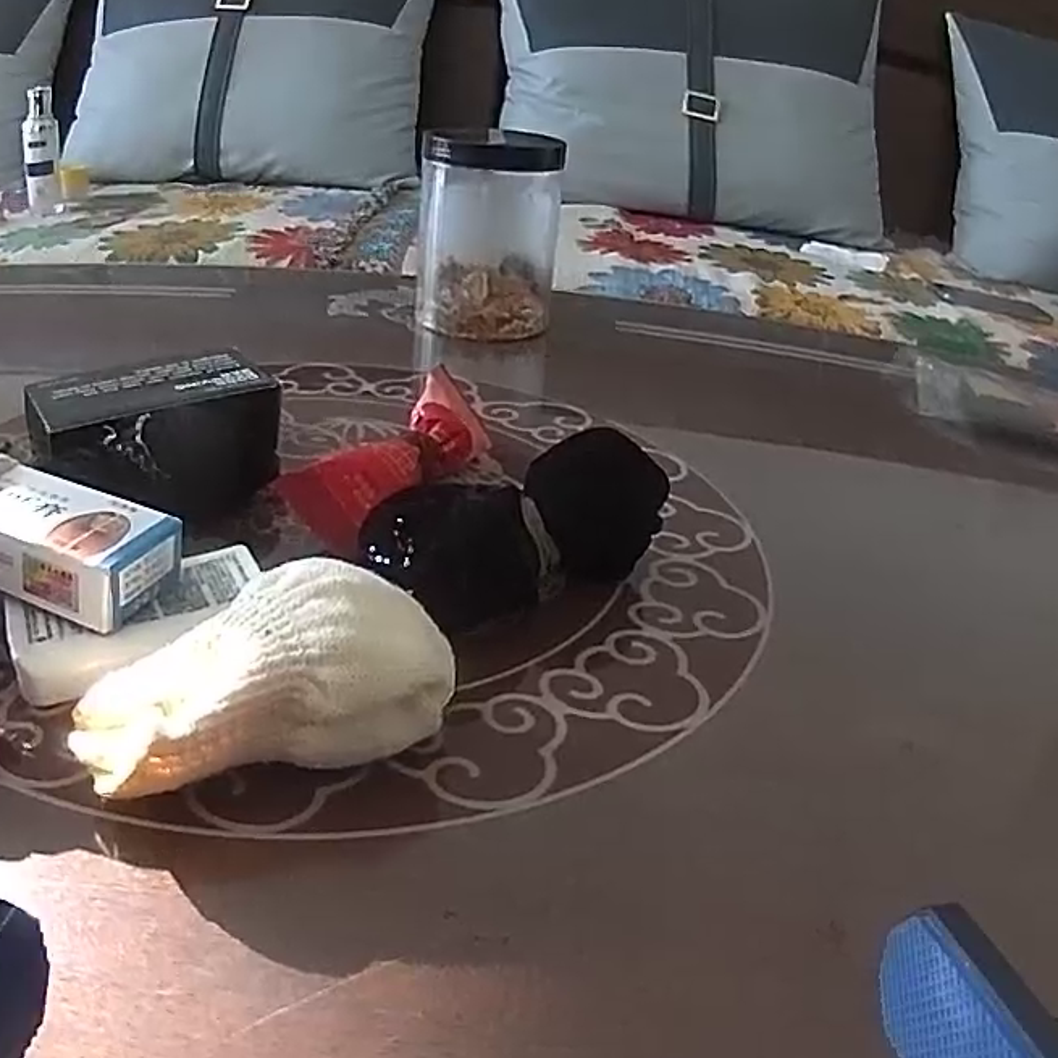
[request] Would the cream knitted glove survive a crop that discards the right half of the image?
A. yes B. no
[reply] A.
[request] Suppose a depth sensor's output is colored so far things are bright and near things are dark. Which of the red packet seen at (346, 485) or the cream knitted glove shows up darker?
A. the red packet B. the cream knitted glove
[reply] B.
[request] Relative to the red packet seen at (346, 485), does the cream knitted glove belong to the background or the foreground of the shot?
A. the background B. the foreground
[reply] B.
